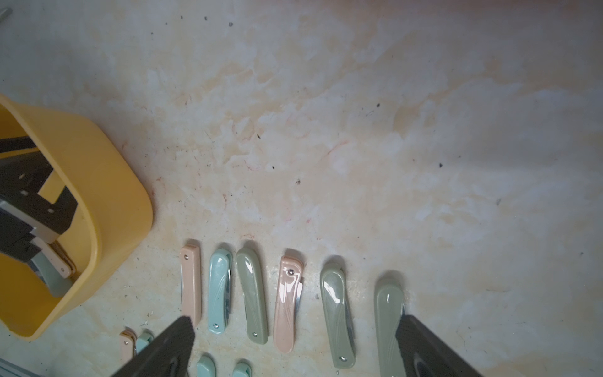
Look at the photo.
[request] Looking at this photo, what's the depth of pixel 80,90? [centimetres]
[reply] 22.3
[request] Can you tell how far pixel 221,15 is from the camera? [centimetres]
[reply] 17.0
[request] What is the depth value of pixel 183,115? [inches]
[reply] 7.8
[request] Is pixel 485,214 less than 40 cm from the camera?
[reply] yep
